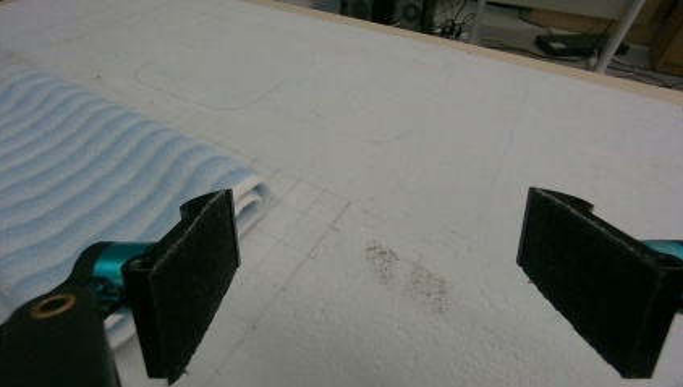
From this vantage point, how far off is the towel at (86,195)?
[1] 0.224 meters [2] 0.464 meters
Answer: 1
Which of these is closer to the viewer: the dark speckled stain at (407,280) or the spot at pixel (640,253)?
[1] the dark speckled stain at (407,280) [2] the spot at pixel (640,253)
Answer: 2
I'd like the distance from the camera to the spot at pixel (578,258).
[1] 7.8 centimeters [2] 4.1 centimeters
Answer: 1
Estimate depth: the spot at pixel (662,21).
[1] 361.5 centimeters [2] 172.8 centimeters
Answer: 2
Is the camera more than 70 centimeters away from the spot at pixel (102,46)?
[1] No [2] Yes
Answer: 1
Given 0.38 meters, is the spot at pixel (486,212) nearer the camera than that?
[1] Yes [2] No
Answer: 1
